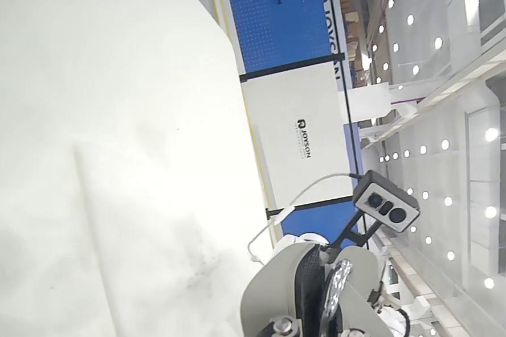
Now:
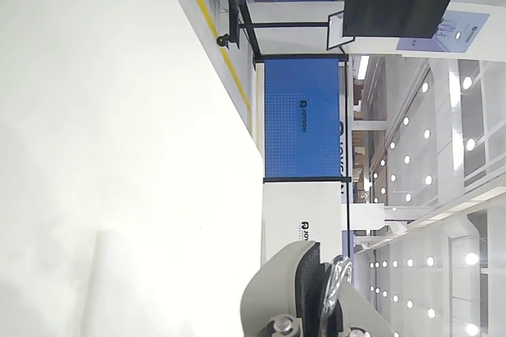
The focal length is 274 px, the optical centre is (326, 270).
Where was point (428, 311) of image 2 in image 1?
[444, 200]
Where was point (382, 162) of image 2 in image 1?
[381, 28]
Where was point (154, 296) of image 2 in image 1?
[153, 206]
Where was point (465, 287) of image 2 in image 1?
[484, 168]
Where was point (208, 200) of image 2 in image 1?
[179, 100]
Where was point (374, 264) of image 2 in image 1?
[384, 158]
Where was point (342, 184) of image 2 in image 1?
[336, 65]
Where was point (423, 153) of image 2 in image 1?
[429, 8]
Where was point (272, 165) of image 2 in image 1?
[251, 56]
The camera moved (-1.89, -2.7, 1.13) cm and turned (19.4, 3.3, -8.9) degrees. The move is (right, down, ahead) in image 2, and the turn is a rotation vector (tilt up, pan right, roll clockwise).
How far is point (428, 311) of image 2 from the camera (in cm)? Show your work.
Same point in image 1: (444, 200)
Lens distortion: small
With the camera's turn undone = (444, 200) rotated by (-19.4, -3.3, 8.9) degrees = (426, 312)
Parallax in x = 426 - 428 = -2 px, too small to triangulate
Estimated depth ≈ 610.2 cm
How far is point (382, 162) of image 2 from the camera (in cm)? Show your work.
Same point in image 1: (381, 28)
Lens distortion: too large to triangulate
Estimated depth ≈ 654.9 cm
